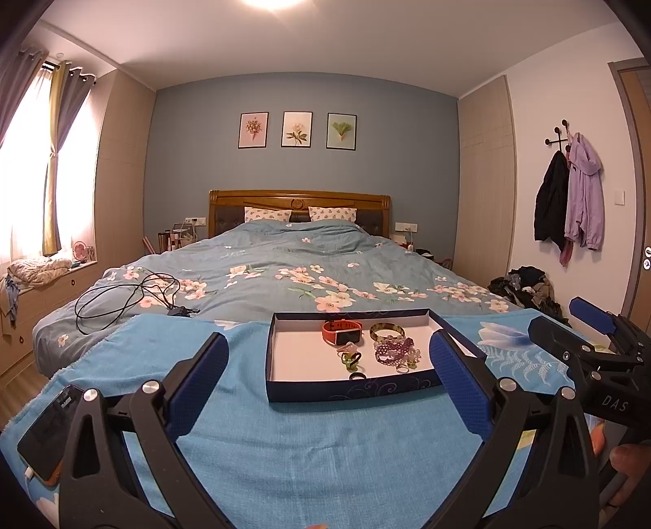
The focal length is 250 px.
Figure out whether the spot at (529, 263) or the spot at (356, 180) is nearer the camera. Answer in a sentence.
The spot at (529, 263) is the nearer one.
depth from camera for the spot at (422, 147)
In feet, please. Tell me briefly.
Around 7.8 ft.
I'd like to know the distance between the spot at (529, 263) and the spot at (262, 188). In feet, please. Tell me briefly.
About 8.2 ft, straight-line.
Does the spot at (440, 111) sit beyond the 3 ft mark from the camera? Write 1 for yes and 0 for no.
1
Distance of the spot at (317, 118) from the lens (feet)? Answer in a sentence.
The spot at (317, 118) sits about 7.4 ft away.
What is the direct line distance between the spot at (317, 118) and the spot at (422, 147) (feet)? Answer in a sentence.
The distance is about 3.8 ft.
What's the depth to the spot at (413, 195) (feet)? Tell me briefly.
Around 8.2 ft.
